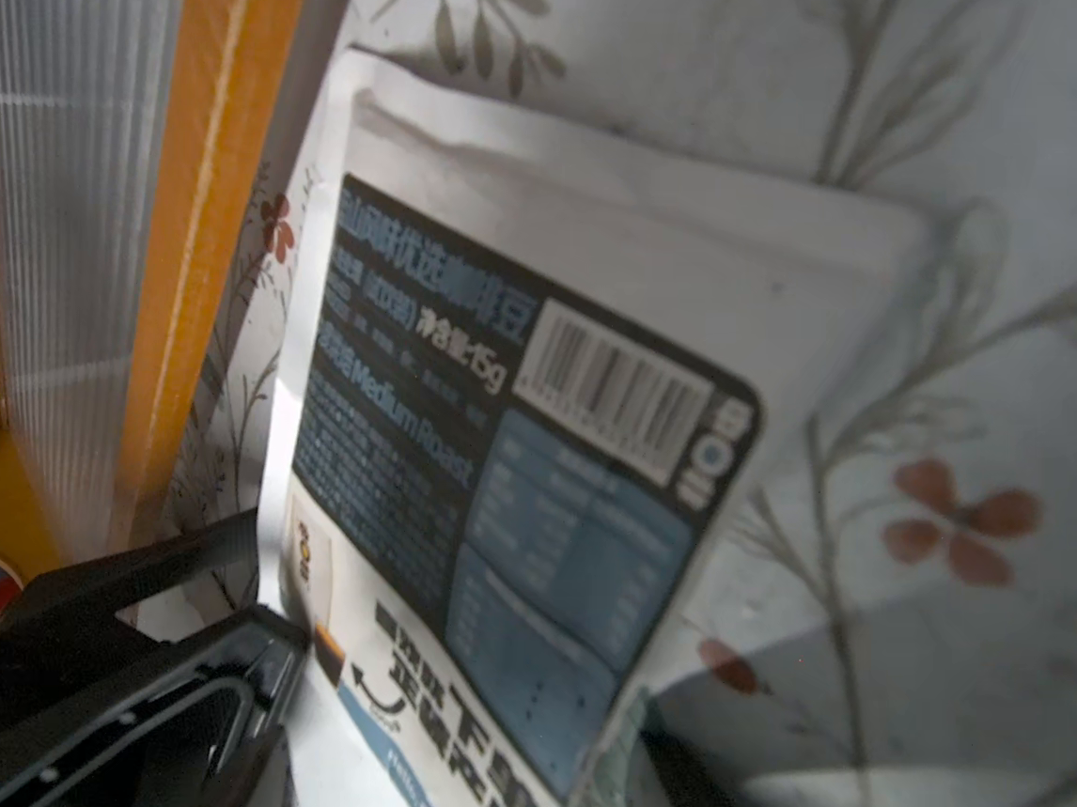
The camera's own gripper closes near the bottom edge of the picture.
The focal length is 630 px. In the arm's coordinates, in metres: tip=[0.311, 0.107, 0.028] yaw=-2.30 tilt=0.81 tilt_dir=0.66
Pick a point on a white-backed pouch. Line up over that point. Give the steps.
White-backed pouch: at (580, 314)
Going straight down, the gripper lands at: (488, 757)
Gap right in the image ≈ 0.005 m
Gap up in the image ≈ 0.063 m
Image right, in the arm's axes = (cos(yaw), sin(yaw)) = (cos(-2.30), sin(-2.30)) = (-0.666, -0.746)
Image up, in the arm's axes = (-sin(yaw), cos(yaw)) = (0.746, -0.666)
Move = gap right × image right + gap up × image up = 0.005 × (-0.666, -0.746) + 0.063 × (0.746, -0.666) = (0.044, -0.046) m
Goal = tip + move = (0.311, 0.107) + (0.044, -0.046) = (0.355, 0.061) m
Distance to move = √(0.044² + (-0.046)²) = 0.064 m
Already lined up (within 0.02 m)? 0.064 ≥ 0.02, so no
